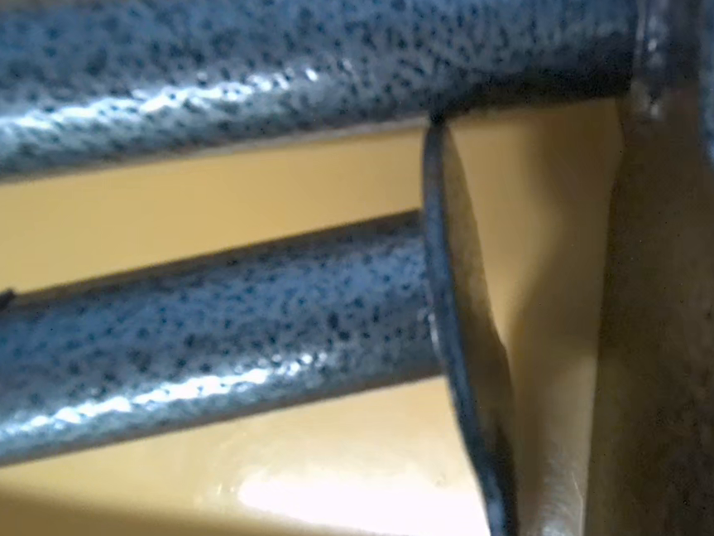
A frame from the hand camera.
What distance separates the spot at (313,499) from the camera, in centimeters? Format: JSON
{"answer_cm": 13.9}

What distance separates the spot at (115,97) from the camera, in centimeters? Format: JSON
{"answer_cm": 8.0}

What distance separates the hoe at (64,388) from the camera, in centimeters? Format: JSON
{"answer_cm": 8.9}

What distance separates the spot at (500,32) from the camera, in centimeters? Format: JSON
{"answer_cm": 6.8}

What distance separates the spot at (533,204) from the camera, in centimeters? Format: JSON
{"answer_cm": 10.8}

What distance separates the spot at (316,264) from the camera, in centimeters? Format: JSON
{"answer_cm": 8.4}

